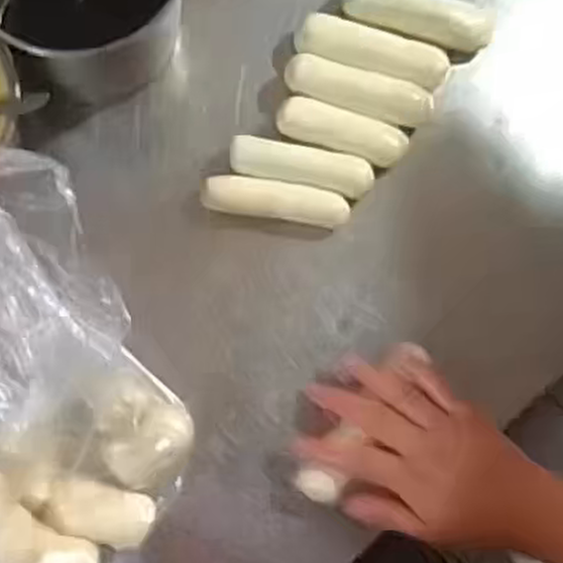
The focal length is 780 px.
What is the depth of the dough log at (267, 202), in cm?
56.4
